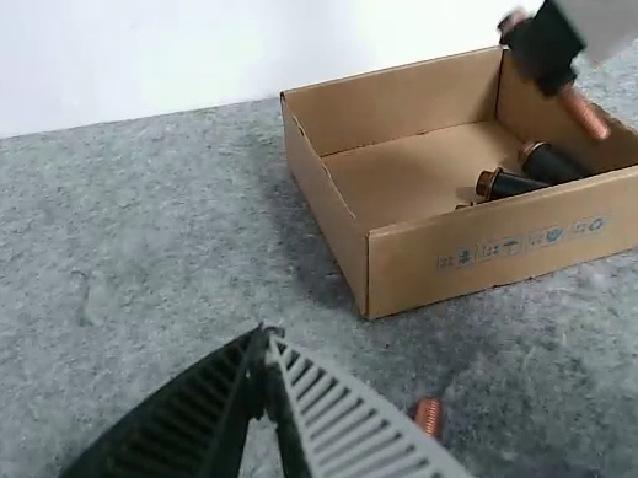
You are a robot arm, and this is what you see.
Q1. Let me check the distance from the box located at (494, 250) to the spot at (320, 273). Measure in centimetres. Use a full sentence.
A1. Going straight from the box located at (494, 250) to the spot at (320, 273) covers 8.7 cm.

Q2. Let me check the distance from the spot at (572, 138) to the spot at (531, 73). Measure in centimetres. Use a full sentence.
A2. Going straight from the spot at (572, 138) to the spot at (531, 73) covers 8.5 cm.

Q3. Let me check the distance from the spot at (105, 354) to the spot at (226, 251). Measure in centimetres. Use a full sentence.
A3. Going straight from the spot at (105, 354) to the spot at (226, 251) covers 8.5 cm.

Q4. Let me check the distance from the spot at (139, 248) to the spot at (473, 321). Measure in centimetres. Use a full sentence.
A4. Going straight from the spot at (139, 248) to the spot at (473, 321) covers 18.6 cm.

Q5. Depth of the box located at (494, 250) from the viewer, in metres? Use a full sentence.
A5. In this image, the depth of the box located at (494, 250) is roughly 0.251 m.

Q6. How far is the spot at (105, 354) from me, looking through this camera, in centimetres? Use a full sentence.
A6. The camera is separated from the spot at (105, 354) by 25.6 cm.

